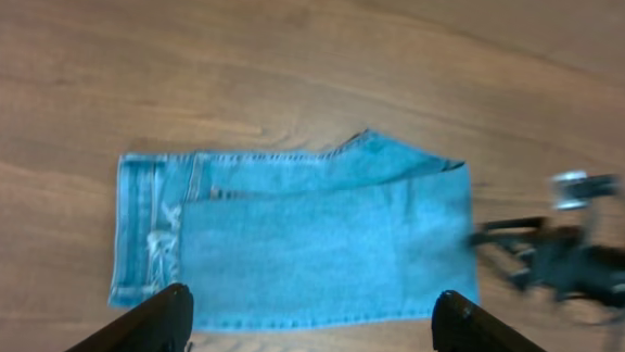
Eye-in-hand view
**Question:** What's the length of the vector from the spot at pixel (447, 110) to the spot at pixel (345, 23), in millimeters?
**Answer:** 217 mm

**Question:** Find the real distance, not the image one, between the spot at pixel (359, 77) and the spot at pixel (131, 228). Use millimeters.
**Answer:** 389 mm

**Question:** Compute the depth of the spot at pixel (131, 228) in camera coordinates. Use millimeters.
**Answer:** 441 mm

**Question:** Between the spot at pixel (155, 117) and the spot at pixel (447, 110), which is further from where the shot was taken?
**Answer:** the spot at pixel (447, 110)

